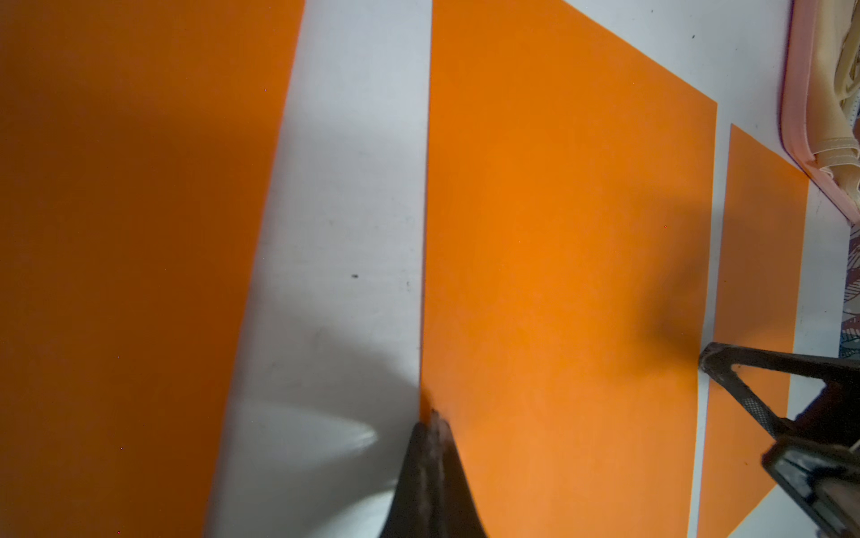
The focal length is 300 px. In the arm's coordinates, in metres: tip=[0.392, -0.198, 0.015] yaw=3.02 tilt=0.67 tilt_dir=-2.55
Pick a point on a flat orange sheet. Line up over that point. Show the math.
Flat orange sheet: at (754, 280)
Going straight down, the gripper lands at: (425, 431)
Offset right in the picture: about 0.297 m
Offset up in the picture: about 0.028 m
Picture right, in the arm's axes = (cos(yaw), sin(yaw)) = (cos(3.02), sin(3.02)) = (-0.993, 0.121)
Picture up, in the arm's axes = (-sin(yaw), cos(yaw)) = (-0.121, -0.993)
Move = offset right * picture right + offset up * picture up = 0.297 * (-0.993, 0.121) + 0.028 * (-0.121, -0.993) = (-0.298, 0.008) m
New position = tip + move = (0.392, -0.198) + (-0.298, 0.008) = (0.094, -0.190) m
Distance to move = sqrt((-0.298)^2 + 0.008^2) = 0.298 m
Lined up before moving (within 0.02 m)? 0.298 >= 0.02, so no
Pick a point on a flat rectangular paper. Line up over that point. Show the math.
Flat rectangular paper: at (559, 280)
Going straight down, the gripper lands at: (425, 431)
Offset right in the picture: about 0.062 m
Offset up in the picture: about 0.042 m
Picture right, in the arm's axes = (cos(yaw), sin(yaw)) = (cos(3.02), sin(3.02)) = (-0.993, 0.121)
Picture up, in the arm's axes = (-sin(yaw), cos(yaw)) = (-0.121, -0.993)
Move = offset right * picture right + offset up * picture up = 0.062 * (-0.993, 0.121) + 0.042 * (-0.121, -0.993) = (-0.067, -0.034) m
New position = tip + move = (0.392, -0.198) + (-0.067, -0.034) = (0.325, -0.232) m
Distance to move = sqrt((-0.067)^2 + (-0.034)^2) = 0.075 m
Lined up before moving (within 0.02 m)? 0.075 >= 0.02, so no
